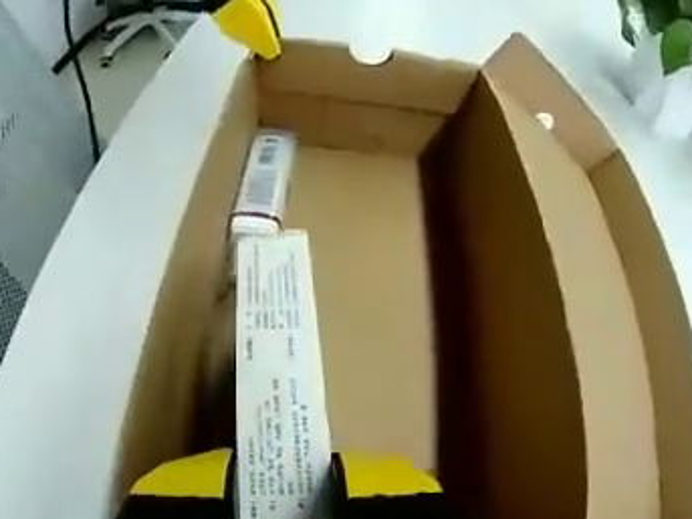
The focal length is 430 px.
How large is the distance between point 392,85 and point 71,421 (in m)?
0.282

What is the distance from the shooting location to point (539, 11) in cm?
66.5

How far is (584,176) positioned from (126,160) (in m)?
0.367

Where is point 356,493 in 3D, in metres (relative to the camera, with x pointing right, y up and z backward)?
(0.004, -0.052, -0.086)

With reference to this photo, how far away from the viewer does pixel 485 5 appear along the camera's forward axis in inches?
23.84

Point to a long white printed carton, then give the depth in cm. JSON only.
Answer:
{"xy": [281, 392], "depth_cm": 12.0}

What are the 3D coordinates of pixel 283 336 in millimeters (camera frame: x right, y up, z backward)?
(-20, -24, -133)

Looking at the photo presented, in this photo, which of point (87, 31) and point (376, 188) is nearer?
point (376, 188)

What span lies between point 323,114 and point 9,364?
0.264 meters

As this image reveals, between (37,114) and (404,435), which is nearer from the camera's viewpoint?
(404,435)

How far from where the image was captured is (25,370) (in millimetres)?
185

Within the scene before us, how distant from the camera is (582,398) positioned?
13.4 cm

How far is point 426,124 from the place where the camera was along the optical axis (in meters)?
0.293

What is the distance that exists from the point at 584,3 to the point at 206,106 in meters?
1.055

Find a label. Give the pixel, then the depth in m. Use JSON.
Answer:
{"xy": [263, 178], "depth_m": 0.251}

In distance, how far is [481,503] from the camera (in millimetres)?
171

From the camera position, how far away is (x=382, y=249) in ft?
0.871

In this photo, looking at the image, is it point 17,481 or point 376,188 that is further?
point 376,188

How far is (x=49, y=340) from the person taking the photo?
199 millimetres
